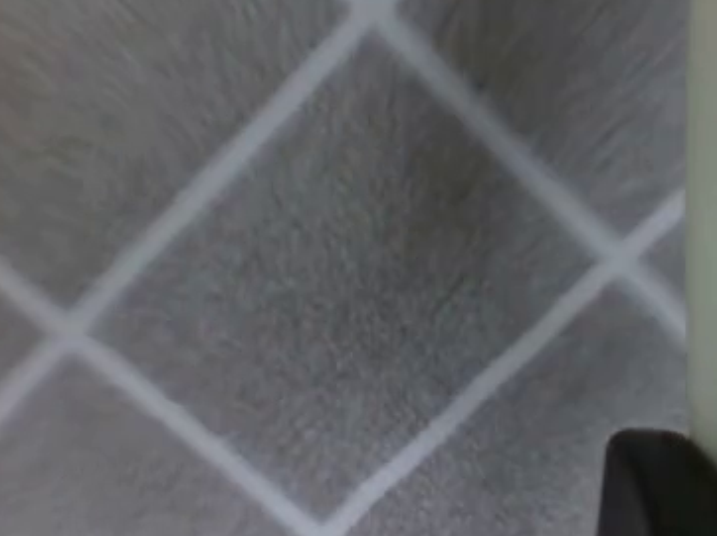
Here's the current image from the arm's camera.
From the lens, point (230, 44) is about 12.5 cm away.
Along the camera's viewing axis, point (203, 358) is 13.8 cm out.
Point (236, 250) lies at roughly 13.4 cm from the camera.
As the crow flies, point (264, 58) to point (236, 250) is 2.2 cm.
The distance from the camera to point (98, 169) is 13.0 cm.
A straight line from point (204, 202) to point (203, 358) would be 1.9 cm long.
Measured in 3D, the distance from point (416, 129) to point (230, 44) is 2.2 cm.
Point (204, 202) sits 13.2 cm from the camera.
